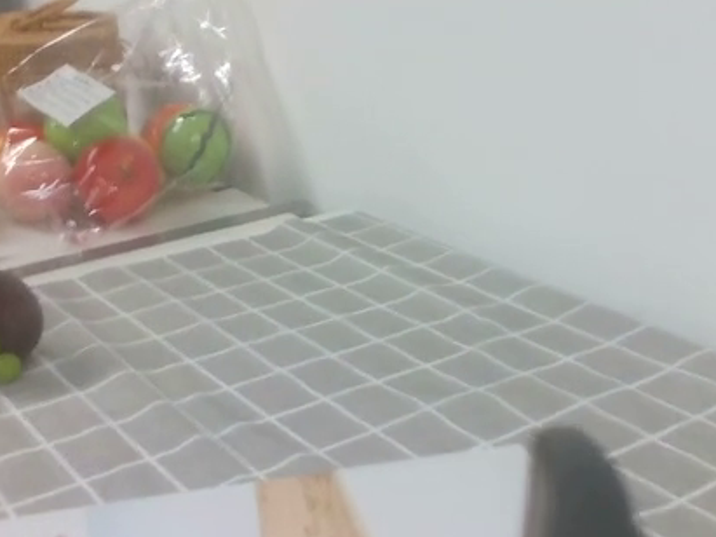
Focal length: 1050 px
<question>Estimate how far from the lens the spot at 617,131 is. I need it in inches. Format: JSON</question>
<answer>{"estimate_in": 28.9}</answer>
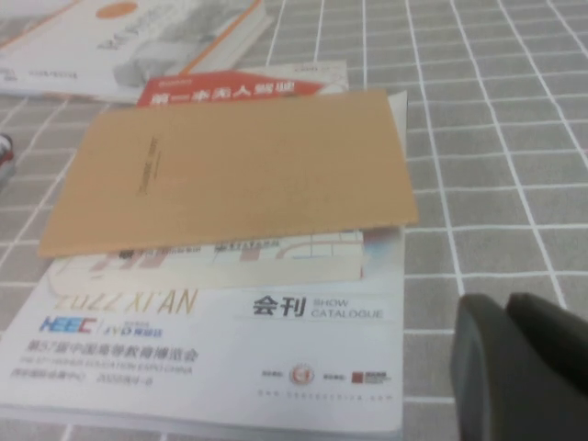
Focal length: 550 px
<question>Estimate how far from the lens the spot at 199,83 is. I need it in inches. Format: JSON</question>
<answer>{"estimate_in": 17.5}</answer>
